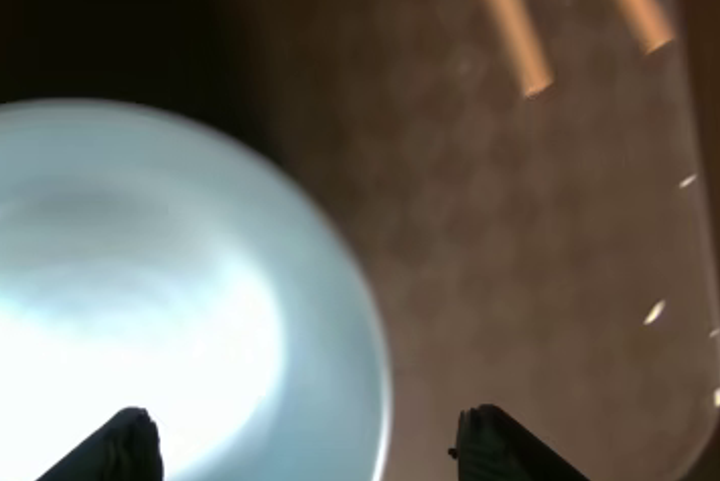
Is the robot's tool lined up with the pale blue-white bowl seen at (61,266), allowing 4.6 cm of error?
no
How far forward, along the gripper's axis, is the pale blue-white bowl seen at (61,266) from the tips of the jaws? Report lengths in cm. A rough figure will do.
7 cm
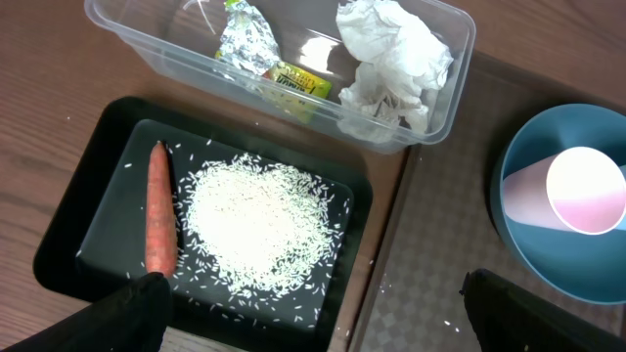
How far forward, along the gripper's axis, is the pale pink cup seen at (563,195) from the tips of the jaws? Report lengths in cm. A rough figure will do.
20 cm
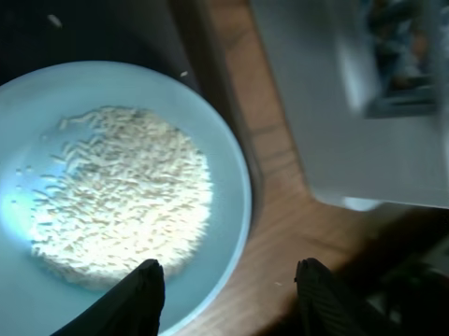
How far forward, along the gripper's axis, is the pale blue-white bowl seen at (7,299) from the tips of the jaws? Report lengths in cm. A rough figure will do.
2 cm
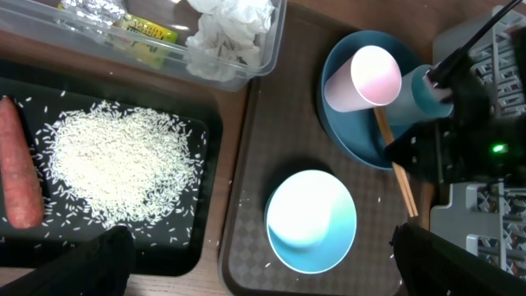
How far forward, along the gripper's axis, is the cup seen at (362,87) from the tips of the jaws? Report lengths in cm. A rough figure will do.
29 cm
